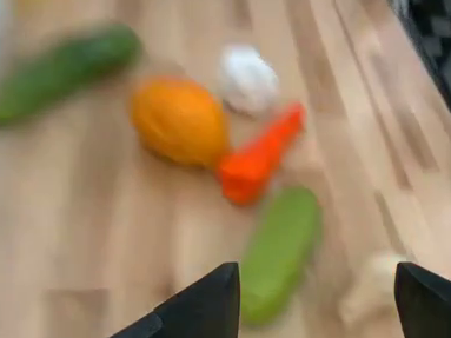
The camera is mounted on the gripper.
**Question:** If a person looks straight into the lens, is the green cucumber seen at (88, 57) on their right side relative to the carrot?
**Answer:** Yes

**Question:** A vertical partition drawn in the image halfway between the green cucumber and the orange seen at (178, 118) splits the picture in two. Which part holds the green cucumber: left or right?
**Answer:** Left

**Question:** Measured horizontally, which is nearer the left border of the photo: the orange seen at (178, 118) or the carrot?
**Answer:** The orange

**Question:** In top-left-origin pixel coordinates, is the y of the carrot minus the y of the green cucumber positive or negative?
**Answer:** Positive

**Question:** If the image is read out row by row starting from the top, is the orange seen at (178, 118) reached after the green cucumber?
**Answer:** Yes

